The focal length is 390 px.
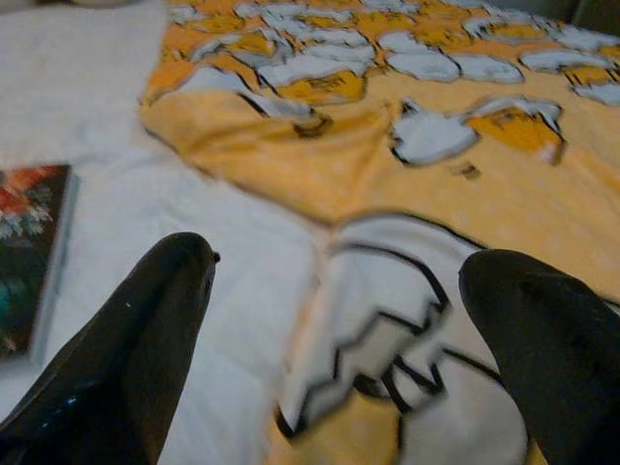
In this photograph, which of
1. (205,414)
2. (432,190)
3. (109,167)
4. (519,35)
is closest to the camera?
(205,414)

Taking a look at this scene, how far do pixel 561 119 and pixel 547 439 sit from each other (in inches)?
18.51

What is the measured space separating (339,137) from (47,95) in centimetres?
41.4

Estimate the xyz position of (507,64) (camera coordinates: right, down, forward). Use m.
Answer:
(0.306, -0.256, 0.600)

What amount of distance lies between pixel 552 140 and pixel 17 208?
19.56 inches

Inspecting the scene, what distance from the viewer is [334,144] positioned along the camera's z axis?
0.347 m

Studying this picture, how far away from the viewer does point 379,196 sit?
0.944 ft

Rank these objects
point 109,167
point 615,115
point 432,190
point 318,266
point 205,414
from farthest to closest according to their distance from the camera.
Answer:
point 615,115 > point 109,167 > point 432,190 > point 318,266 > point 205,414

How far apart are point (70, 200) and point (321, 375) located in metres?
0.256

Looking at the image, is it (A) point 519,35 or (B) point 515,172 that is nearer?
(B) point 515,172

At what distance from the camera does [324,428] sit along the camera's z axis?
213 millimetres

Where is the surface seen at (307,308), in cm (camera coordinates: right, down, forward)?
(0.0, 4.7, 24.1)

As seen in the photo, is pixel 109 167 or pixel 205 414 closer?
pixel 205 414

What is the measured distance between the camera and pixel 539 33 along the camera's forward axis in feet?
2.459

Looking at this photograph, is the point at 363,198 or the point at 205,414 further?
the point at 363,198

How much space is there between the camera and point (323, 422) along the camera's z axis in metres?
0.213

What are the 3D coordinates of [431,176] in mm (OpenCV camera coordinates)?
(96, -42, 306)

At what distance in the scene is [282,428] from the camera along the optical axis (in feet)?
0.684

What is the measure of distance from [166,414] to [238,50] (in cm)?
61.9

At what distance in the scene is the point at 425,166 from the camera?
316 mm

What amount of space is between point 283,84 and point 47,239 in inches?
13.89

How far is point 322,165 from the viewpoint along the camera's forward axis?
12.87 inches

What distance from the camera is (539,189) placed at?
0.976 ft
